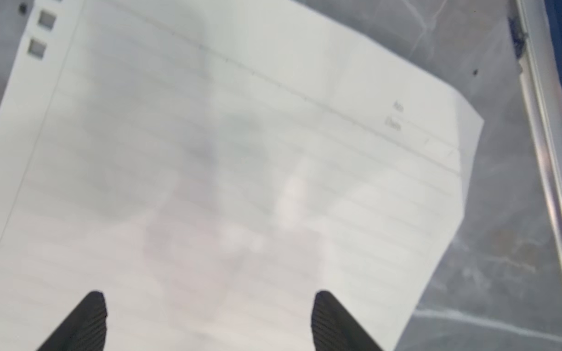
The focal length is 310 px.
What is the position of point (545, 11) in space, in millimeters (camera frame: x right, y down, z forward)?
(109, -66, 152)

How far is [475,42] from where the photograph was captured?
143 mm

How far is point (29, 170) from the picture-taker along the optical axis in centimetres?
9.2

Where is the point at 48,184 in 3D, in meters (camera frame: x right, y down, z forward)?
(-0.082, 0.004, 0.095)

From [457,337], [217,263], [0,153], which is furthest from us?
[457,337]

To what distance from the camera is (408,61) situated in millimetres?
132

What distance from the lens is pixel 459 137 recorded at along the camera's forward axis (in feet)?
0.495

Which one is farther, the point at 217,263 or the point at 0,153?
the point at 217,263

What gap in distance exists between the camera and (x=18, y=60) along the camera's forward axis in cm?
8.2

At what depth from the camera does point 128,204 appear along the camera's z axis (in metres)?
0.106

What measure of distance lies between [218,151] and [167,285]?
0.053 meters

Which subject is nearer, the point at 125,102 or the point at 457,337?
the point at 125,102

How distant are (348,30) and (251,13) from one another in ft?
0.122

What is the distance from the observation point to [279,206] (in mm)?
126

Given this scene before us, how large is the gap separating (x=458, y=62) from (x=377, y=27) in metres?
0.041

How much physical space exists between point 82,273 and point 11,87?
0.220 feet

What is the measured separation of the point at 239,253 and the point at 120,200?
0.050m

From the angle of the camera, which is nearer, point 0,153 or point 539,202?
point 0,153

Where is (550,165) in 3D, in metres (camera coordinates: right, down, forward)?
(0.120, -0.006, 0.175)

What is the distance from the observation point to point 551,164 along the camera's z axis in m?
0.175

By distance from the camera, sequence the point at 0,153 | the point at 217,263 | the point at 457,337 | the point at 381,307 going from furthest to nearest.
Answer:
the point at 457,337, the point at 381,307, the point at 217,263, the point at 0,153

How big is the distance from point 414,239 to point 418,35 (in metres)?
0.080

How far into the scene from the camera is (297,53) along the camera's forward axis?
0.370ft
